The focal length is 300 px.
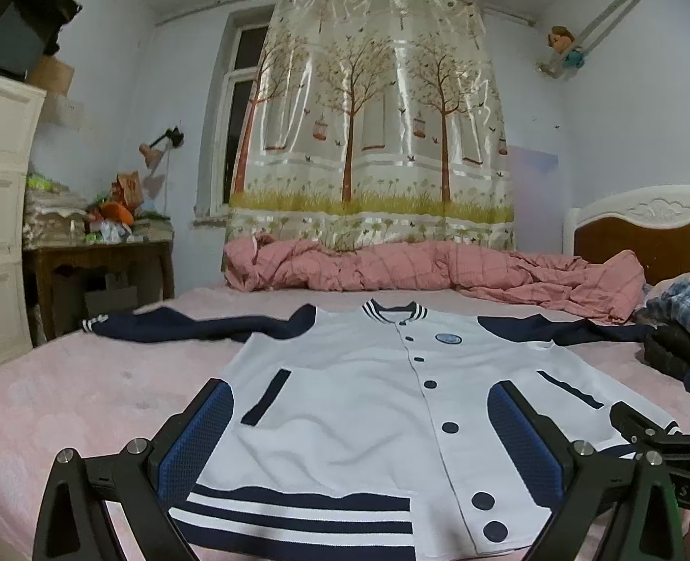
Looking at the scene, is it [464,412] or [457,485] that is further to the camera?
[464,412]

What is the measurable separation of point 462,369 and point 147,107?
88.81 inches

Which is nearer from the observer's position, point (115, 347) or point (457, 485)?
point (457, 485)

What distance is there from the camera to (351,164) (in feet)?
4.944

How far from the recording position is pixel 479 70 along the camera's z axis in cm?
138.3

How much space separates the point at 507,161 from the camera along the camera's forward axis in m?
1.455

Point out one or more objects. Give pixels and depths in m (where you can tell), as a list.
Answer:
- cluttered wooden table (98, 260): 0.988 m
- crumpled pink quilt (433, 271): 1.225 m
- white baseball jacket (350, 388): 0.382 m
- pink bed (65, 399)

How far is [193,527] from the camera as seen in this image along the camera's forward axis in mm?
133

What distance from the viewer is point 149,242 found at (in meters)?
1.338

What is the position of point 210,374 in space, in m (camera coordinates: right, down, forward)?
(-0.204, 0.138, 0.408)

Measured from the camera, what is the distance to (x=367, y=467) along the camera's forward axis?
0.218m

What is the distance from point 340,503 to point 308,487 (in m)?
0.029

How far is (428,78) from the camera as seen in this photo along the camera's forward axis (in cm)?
135.9

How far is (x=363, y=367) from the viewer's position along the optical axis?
0.454m

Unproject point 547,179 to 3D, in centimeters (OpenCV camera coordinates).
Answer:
(124.1, -64.2, 148.5)

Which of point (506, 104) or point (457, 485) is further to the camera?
point (506, 104)

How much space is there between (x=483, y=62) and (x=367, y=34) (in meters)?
0.734

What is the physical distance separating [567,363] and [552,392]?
0.396 feet
